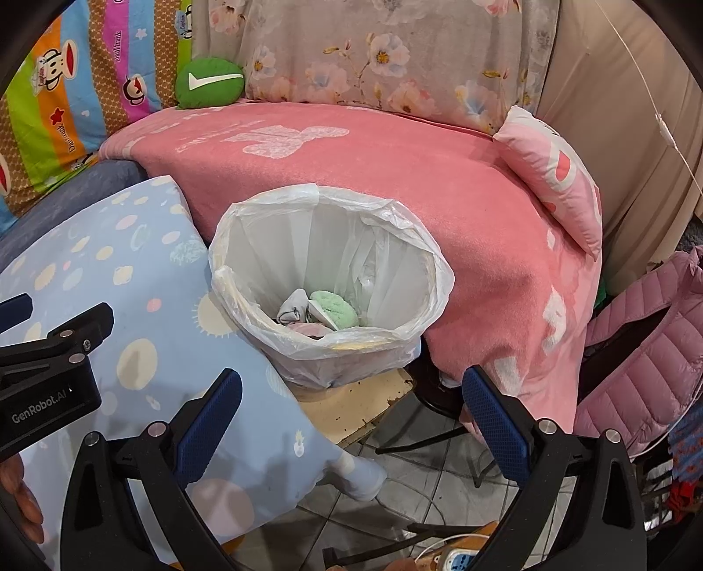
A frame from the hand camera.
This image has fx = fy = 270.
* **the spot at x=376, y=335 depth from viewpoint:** 0.227 m.
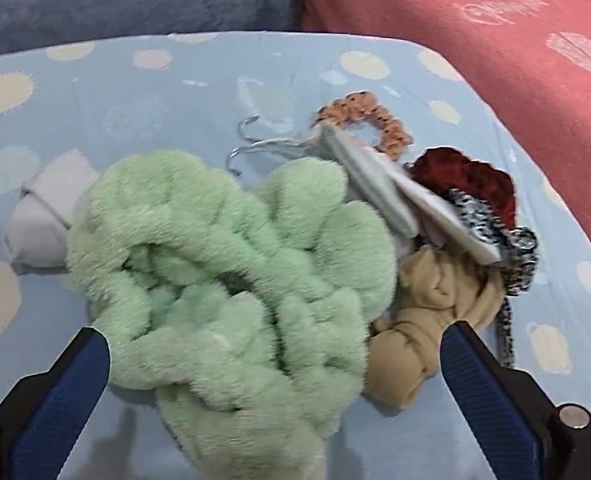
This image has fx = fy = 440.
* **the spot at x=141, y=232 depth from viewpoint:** 0.169 m.
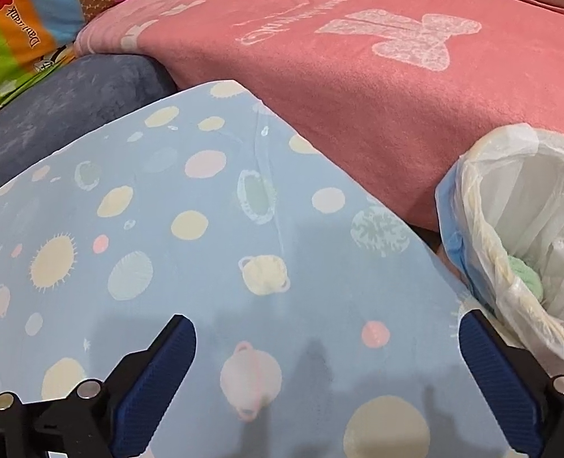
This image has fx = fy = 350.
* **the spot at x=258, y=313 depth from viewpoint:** 0.242 m.
